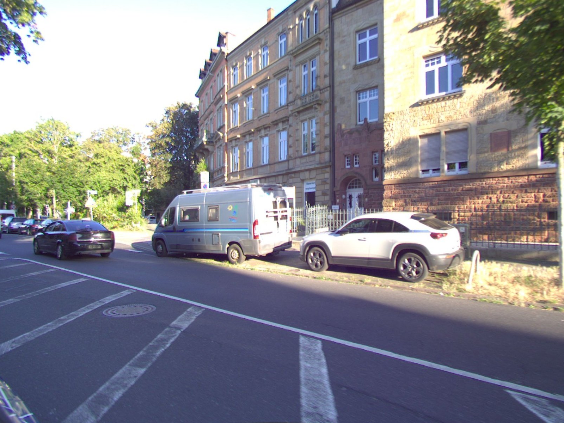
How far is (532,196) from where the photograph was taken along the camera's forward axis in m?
13.7

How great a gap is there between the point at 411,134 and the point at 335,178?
596 centimetres

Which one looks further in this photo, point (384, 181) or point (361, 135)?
point (361, 135)

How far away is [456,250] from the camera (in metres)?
7.95

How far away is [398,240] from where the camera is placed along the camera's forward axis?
8241 mm

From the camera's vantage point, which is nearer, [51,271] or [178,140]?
[51,271]

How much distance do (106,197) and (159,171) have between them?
1094cm

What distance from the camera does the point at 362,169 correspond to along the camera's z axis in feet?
66.2

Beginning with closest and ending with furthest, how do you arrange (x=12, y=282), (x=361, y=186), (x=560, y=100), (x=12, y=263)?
1. (x=560, y=100)
2. (x=12, y=282)
3. (x=12, y=263)
4. (x=361, y=186)

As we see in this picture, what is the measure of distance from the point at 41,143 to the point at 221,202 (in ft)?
152

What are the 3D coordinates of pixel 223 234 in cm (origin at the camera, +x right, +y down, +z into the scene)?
(-195, 76, 1169)

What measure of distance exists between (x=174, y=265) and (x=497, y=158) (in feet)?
43.1

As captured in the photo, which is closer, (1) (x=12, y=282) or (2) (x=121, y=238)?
(1) (x=12, y=282)

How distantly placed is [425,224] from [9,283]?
9.22 meters

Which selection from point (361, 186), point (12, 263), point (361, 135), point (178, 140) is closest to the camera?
point (12, 263)

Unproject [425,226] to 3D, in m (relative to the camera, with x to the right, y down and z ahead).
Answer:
(3.26, 0.33, 8.04)

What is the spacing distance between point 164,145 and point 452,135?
40.6 m

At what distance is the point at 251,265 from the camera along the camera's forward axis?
1091cm

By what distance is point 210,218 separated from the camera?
12.0 metres

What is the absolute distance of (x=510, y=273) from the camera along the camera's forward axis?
7704mm

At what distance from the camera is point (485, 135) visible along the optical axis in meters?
14.7

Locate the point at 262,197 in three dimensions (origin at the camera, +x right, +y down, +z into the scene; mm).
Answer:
(-639, -434, 11296)

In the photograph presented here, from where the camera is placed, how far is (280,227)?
1185cm
